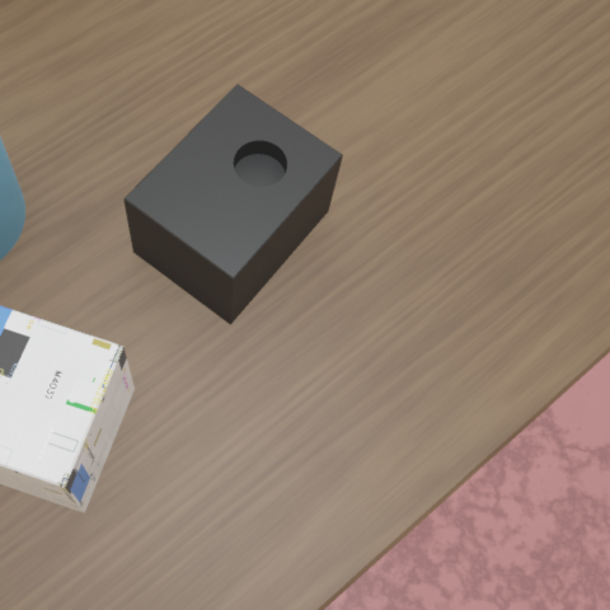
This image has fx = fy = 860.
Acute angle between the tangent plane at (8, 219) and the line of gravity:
0°
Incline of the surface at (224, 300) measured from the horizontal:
90°
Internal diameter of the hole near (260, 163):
0.024 meters
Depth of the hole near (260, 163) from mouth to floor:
0.011 meters
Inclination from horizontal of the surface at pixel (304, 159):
0°
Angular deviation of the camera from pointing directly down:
24°
